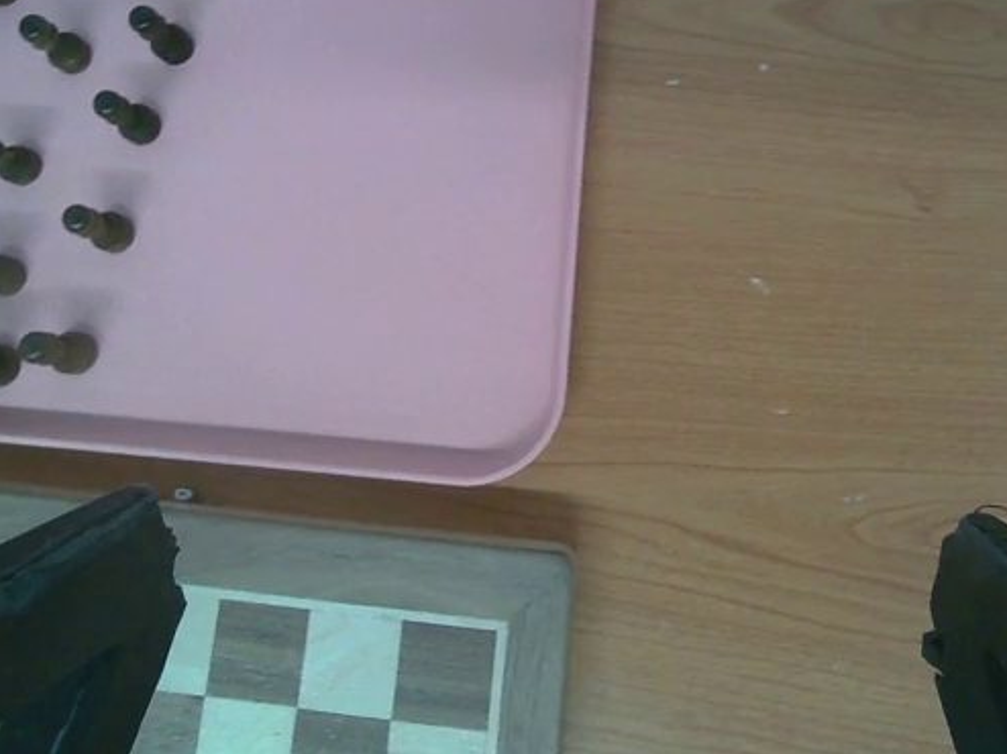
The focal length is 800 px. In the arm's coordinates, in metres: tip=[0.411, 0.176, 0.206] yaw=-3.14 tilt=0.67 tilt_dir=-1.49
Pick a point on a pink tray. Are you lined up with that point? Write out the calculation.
Pink tray: at (339, 298)
Spot straight below the gripper: (594, 479)
Offset right in the picture: about -0.096 m
Offset up in the picture: about 0.064 m
Picture right, in the arm's axes = (cos(yaw), sin(yaw)) = (cos(-3.14), sin(-3.14)) = (-1.000, -0.002)
Picture up, in the arm's axes = (-sin(yaw), cos(yaw)) = (0.002, -1.000)
Move = offset right * picture right + offset up * picture up = -0.096 * (-1.000, -0.002) + 0.064 * (0.002, -1.000) = (0.096, -0.064) m
New position = tip + move = (0.411, 0.176) + (0.096, -0.064) = (0.507, 0.112) m
Distance to move = sqrt(0.096^2 + (-0.064)^2) = 0.115 m
Lined up (within 0.02 m)? 0.115 >= 0.02, so no
